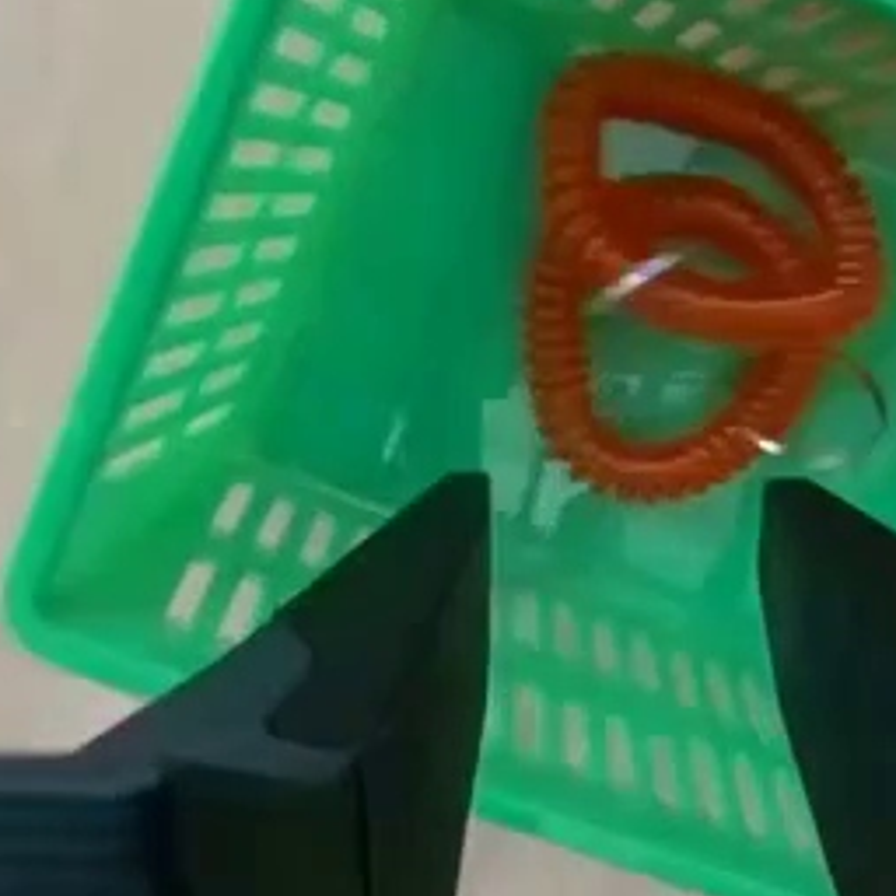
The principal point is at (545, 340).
> What are the coordinates, in inches, of the orange keychain in a camera-centered frame with axes x forward, y right, z up?
(6.7, 1.5, 0.3)
